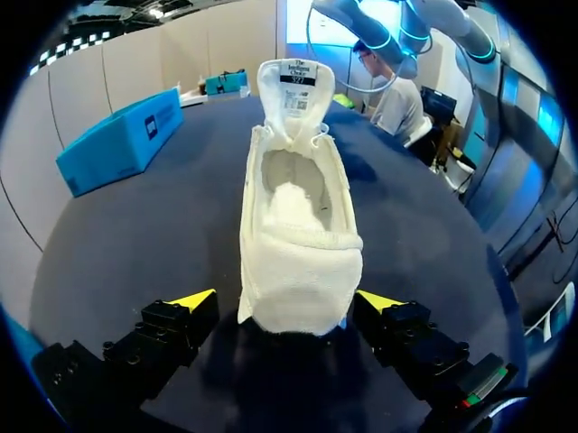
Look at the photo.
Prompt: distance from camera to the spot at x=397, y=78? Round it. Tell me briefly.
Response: Close to 67 cm.

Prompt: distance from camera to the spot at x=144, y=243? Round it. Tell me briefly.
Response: Close to 20 cm.

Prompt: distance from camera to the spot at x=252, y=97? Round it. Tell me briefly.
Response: Close to 76 cm.

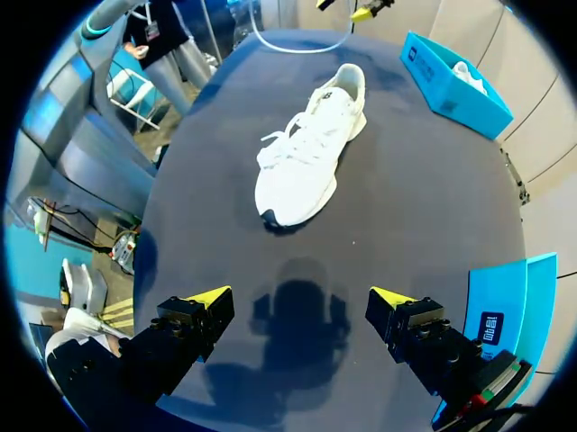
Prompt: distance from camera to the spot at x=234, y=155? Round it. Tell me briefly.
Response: Close to 32 cm.

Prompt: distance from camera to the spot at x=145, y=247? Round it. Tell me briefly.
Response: Close to 27 cm.

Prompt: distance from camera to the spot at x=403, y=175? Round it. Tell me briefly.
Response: Close to 30 cm.

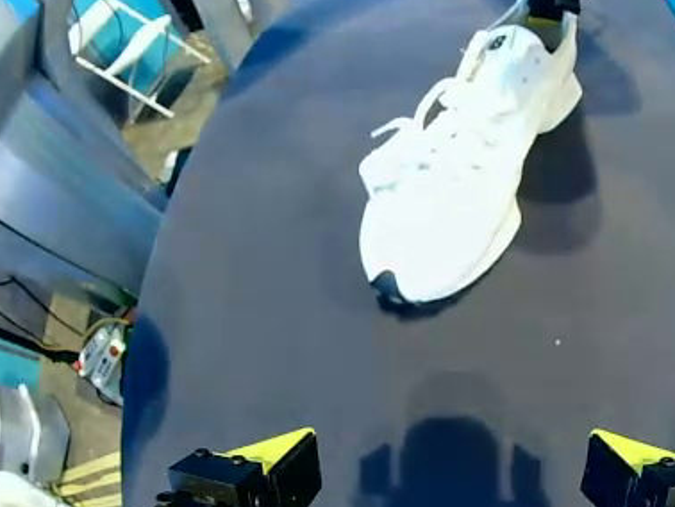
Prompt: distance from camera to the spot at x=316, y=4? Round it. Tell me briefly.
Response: Close to 51 cm.

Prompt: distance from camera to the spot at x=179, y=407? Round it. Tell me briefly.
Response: Close to 30 cm.

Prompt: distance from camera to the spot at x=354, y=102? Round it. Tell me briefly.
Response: Close to 38 cm.

